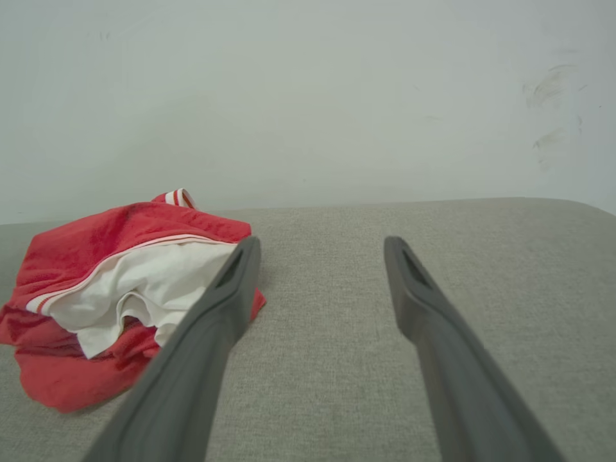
The distance from the camera to pixel (50,65) is 0.563 metres.
Of pixel (197,51) and pixel (231,158), the more distant from the viewpoint is pixel (231,158).
Of pixel (65,249) and pixel (419,315), the one in front from the camera's view is pixel (419,315).
Weighing pixel (312,418) against pixel (235,169) for camera distance, the nearer is pixel (312,418).
